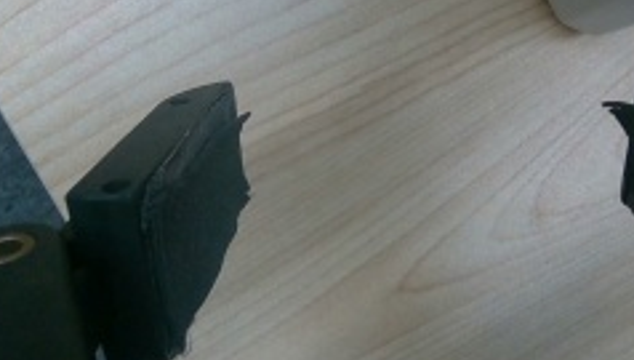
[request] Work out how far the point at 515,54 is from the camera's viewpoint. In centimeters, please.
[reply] The point at 515,54 sits about 16.5 cm away.
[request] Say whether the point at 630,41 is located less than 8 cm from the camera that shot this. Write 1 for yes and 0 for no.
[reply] 0
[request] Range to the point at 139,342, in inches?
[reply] It's 3.3 in away.
